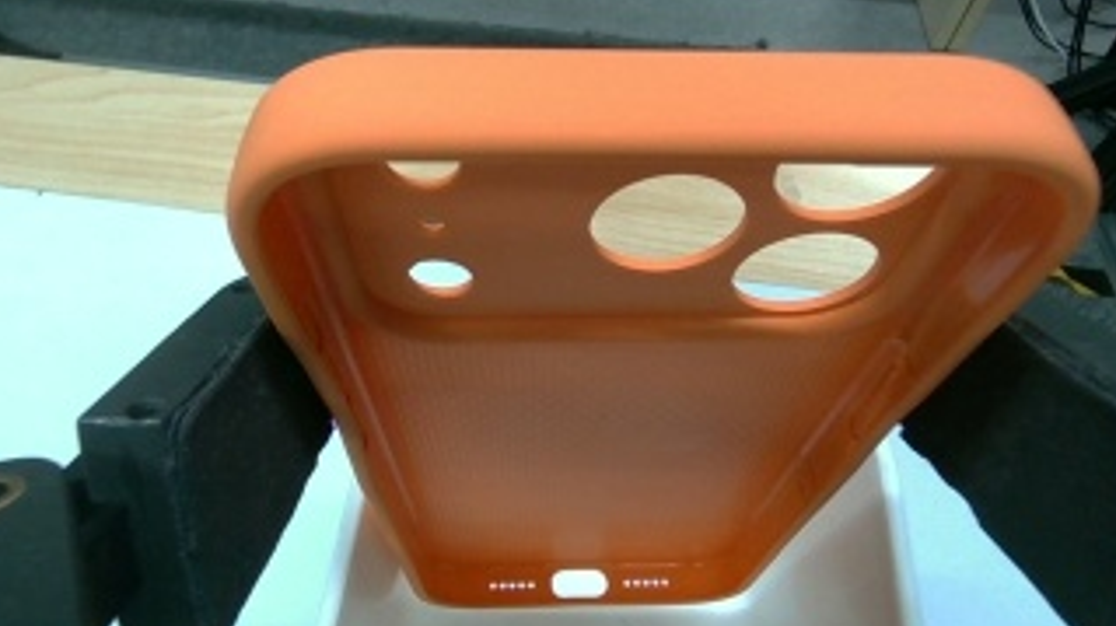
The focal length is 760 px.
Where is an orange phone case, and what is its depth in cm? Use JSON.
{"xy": [610, 410], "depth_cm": 9.8}
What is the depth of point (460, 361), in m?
0.09
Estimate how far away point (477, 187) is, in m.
0.07
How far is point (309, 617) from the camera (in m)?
0.21
